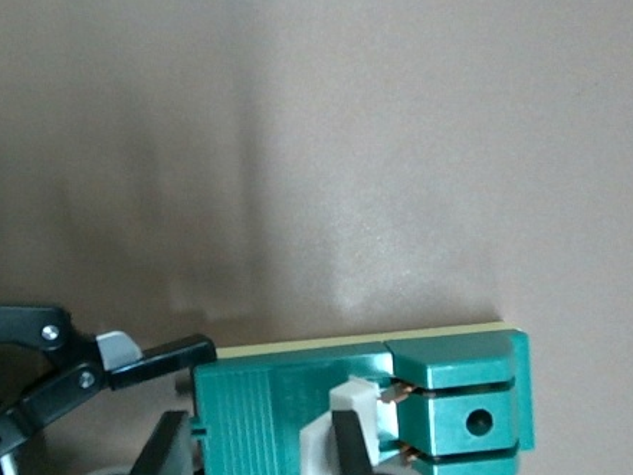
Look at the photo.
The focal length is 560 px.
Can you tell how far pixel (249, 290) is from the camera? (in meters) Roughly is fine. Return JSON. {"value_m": 0.21}
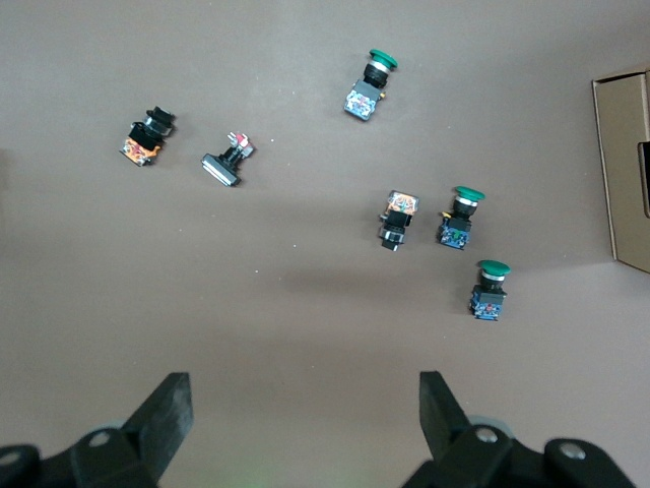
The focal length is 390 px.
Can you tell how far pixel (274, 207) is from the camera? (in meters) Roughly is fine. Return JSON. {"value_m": 0.54}
